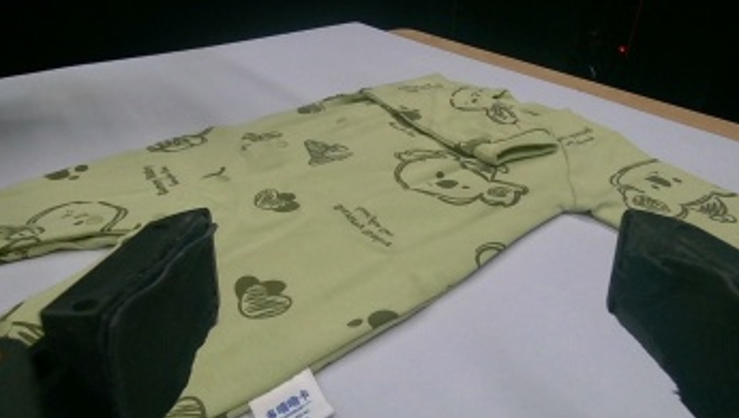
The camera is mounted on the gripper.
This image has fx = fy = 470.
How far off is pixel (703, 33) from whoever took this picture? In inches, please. 59.7in
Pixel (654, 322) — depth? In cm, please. 7.6cm
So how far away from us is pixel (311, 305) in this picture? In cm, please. 21.7cm
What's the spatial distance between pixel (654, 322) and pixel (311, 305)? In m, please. 0.162m
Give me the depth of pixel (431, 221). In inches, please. 10.8in
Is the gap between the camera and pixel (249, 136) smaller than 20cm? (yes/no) no
